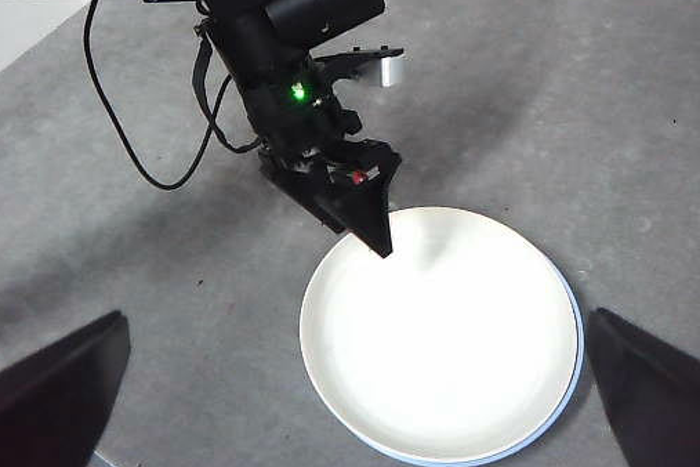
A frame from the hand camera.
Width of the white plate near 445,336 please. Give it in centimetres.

Looks like 21.5 centimetres.

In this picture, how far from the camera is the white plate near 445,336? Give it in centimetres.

Roughly 48.3 centimetres.

